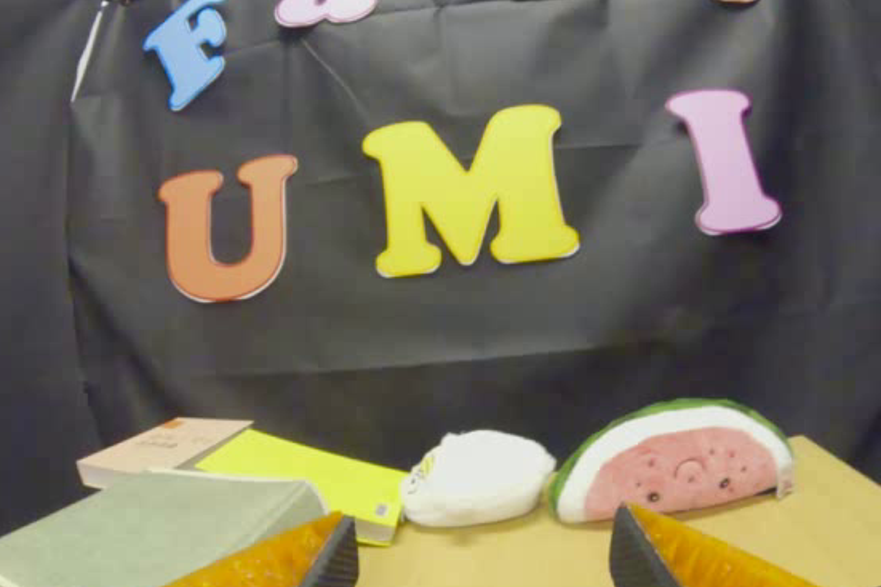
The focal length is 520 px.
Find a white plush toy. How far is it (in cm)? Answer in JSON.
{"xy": [475, 480], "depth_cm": 55.2}
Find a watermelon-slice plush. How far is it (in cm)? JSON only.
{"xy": [681, 456], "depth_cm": 52.0}
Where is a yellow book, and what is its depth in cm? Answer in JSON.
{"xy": [354, 485], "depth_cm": 57.0}
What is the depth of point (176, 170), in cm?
89.6
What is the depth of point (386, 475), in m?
0.616
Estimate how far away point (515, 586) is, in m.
0.404
